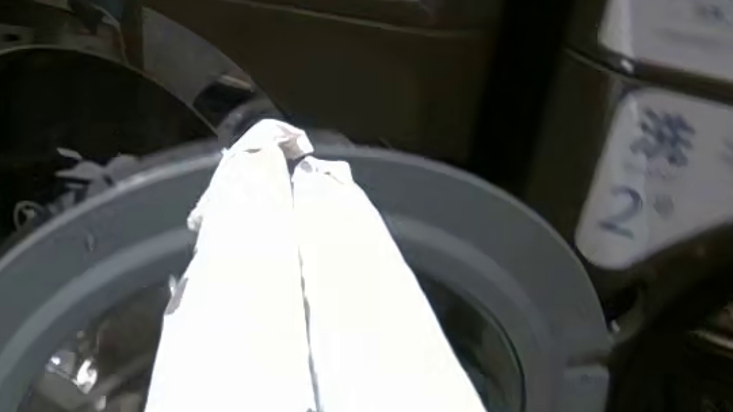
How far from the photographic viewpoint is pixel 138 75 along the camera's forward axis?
0.751 meters

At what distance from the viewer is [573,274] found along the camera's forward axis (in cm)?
65.6

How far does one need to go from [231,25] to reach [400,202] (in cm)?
21.9

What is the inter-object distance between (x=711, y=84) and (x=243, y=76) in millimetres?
333

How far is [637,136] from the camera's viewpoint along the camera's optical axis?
659mm

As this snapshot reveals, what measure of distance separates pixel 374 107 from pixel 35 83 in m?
0.322

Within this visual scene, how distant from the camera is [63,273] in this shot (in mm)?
522

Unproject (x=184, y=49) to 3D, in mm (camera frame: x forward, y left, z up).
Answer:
(709, 148, 127)

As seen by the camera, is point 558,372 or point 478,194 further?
point 558,372

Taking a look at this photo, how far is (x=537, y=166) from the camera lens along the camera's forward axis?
71.1 cm

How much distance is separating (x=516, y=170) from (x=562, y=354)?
14.8 centimetres

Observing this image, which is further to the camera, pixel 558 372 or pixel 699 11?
pixel 558 372

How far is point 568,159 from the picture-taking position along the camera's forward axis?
0.691 metres

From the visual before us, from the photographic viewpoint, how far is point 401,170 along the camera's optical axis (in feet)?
1.796

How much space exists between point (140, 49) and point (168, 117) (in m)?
0.075

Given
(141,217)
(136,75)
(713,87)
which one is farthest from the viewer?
(136,75)

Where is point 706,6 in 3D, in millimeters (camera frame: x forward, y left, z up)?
(591, -205, 123)

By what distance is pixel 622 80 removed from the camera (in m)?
0.636

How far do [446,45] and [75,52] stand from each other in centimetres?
32.0

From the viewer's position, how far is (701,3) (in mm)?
591

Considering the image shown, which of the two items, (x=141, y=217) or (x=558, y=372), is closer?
(x=141, y=217)

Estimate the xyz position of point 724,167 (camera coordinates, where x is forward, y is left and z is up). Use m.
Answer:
(0.653, -0.239, 0.026)

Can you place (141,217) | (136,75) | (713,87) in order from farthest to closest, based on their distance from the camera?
(136,75)
(713,87)
(141,217)
